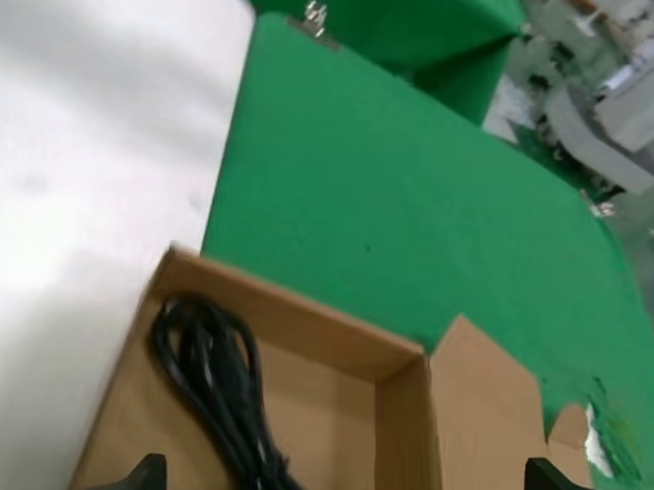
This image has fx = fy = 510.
farther one between point 103,279 and point 364,194	Point 364,194
the box at 301,324 depth from viewpoint	31.9 cm
camera-to-point 413,441 distance	31.4 cm
